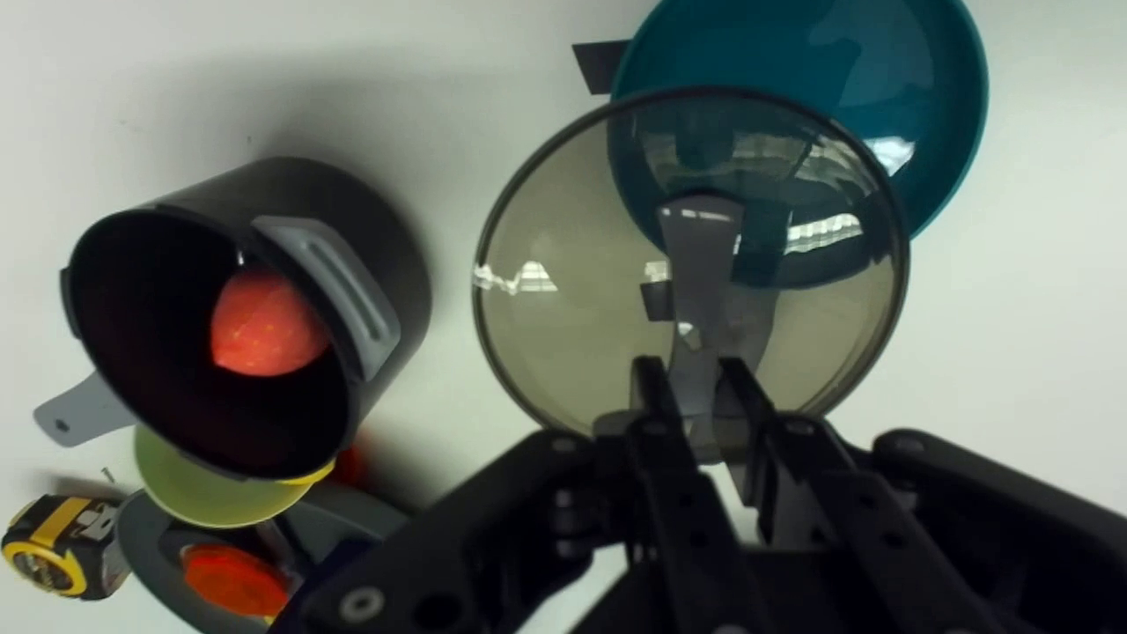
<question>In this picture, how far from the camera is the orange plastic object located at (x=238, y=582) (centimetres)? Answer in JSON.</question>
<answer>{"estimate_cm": 40.3}</answer>
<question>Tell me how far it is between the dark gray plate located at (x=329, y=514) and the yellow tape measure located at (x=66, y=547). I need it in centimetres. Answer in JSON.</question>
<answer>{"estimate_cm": 23.2}</answer>
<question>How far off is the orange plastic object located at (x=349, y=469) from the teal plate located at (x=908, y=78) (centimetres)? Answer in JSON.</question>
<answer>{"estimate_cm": 33.3}</answer>
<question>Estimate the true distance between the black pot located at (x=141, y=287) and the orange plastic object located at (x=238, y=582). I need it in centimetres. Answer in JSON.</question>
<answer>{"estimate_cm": 23.5}</answer>
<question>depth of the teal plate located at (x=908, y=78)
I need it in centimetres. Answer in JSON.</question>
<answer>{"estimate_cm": 20.4}</answer>
